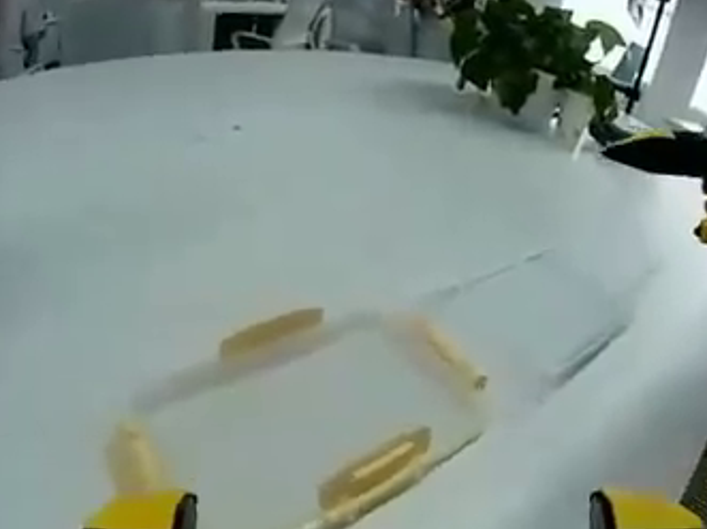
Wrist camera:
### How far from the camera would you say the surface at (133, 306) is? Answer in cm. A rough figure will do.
About 27 centimeters.

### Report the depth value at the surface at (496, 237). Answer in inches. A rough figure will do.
About 17 inches.

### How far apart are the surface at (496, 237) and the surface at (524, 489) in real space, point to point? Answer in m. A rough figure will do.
About 0.27 meters.

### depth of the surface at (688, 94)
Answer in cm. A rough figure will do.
About 413 centimeters.

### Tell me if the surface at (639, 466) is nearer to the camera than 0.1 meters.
No.

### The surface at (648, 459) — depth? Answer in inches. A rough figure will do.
About 9 inches.

